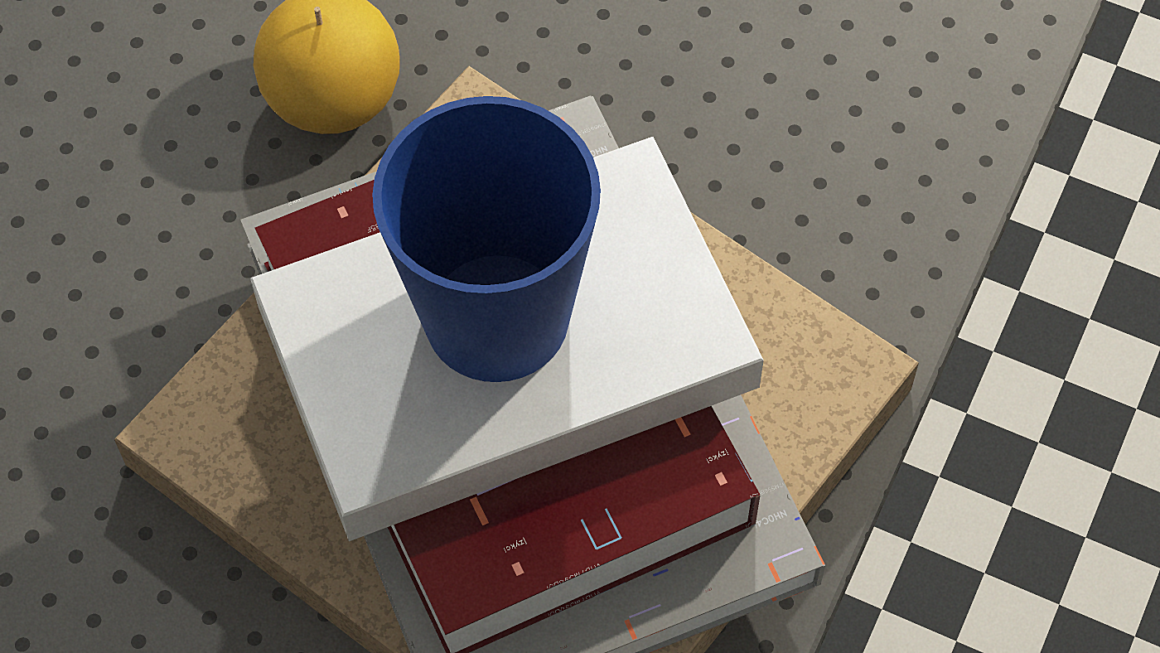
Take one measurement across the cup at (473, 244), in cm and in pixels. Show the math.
Actual size ≈ 7.3 cm
Edge pixels: (401, 277), (600, 188)
Size in the image = √((600 − 401)² + (277 − 188)²) = 218 px
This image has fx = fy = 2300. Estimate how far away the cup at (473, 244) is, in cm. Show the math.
Distance from the camera = focal length × actual size ÷ size in the image = 2300 × 7.3 ÷ 218 = 77.0 cm
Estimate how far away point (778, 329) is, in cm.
94.0
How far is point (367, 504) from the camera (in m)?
0.823
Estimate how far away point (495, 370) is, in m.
0.832
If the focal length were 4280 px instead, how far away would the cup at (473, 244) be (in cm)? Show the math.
Distance from the camera = focal length × actual size ÷ size in the image = 4280 × 7.3 ÷ 218 = 143.3 cm
